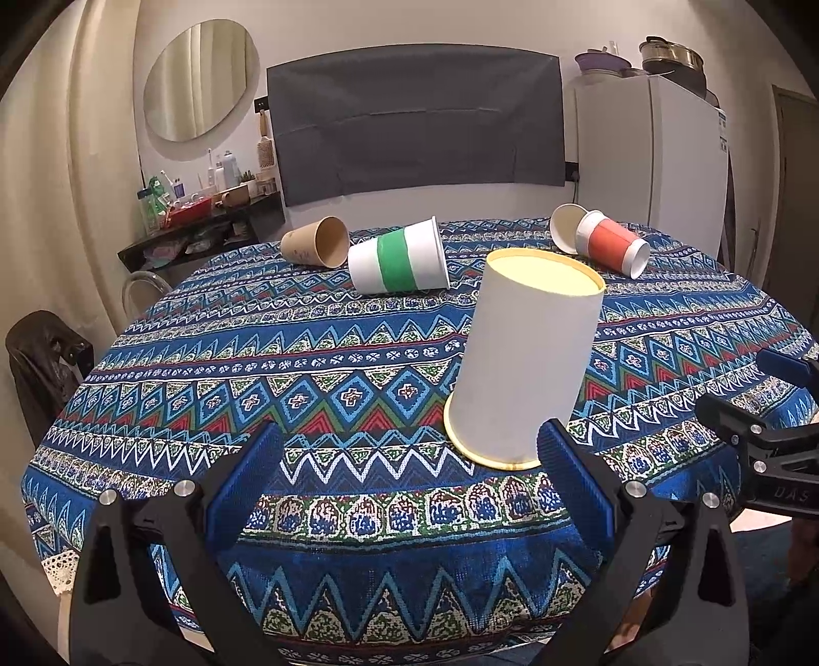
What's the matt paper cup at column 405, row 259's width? 2.3 inches
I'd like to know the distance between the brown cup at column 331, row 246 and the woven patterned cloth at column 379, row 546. 15.8 inches
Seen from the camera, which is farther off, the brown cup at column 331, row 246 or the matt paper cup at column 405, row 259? The brown cup
